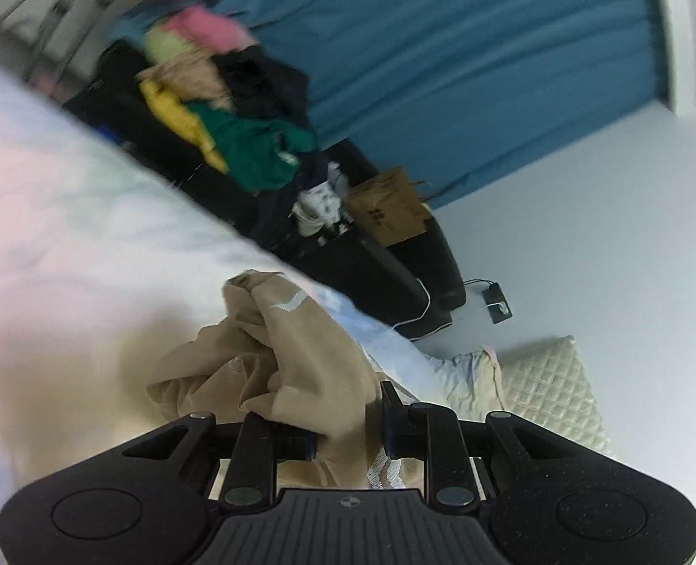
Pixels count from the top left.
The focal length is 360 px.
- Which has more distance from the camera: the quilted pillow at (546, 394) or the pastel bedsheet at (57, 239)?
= quilted pillow
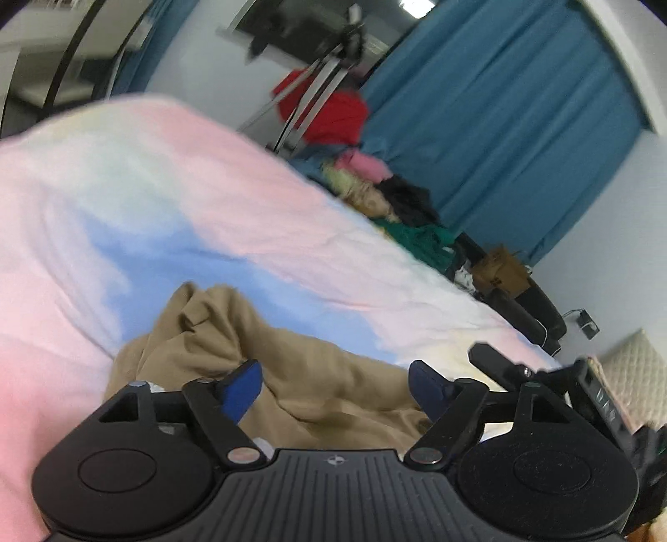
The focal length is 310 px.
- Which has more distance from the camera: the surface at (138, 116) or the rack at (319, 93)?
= rack at (319, 93)
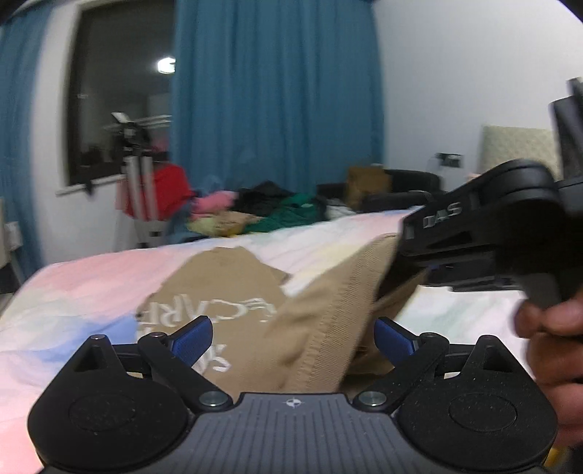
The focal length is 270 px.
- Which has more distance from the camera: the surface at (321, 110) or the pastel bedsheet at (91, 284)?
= surface at (321, 110)
